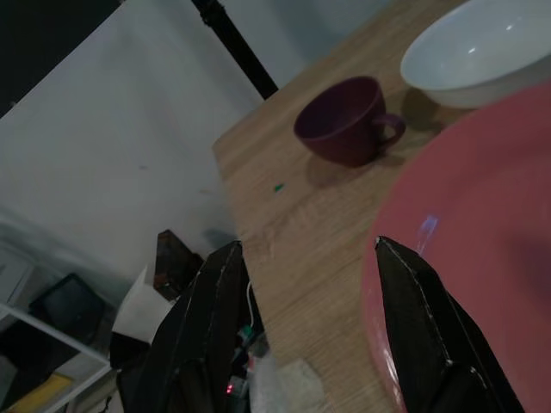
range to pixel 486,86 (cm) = 27.3
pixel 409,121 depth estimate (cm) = 37.2
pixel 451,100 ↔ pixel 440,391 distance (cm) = 29.7
